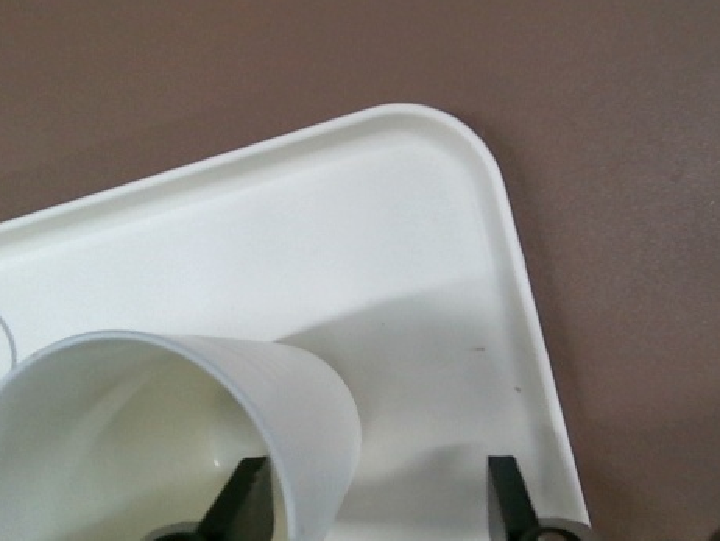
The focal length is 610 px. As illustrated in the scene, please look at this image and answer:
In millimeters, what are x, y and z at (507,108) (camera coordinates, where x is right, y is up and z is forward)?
(47, 52, 188)

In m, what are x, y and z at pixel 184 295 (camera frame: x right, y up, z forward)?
(-0.060, -0.009, 0.214)

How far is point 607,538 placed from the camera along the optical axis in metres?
0.177

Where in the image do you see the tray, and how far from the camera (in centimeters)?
(429, 198), 19.0 centimeters

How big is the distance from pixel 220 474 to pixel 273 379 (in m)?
0.080

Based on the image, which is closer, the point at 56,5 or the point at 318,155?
the point at 318,155

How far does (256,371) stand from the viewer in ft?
0.458

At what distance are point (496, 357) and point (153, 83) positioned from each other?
15.4cm

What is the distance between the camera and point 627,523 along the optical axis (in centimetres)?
17.5

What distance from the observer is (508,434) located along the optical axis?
18.2cm

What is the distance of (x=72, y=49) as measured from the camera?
0.760 ft

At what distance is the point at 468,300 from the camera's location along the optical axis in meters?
0.186

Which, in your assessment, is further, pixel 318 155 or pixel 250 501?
pixel 318 155

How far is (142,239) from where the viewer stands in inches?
8.63

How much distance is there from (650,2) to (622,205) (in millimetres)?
64

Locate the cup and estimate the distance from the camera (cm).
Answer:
[133,463], 17.9 cm

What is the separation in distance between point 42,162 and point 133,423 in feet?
0.370

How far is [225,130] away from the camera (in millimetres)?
214

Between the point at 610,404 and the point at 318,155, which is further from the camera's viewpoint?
the point at 318,155
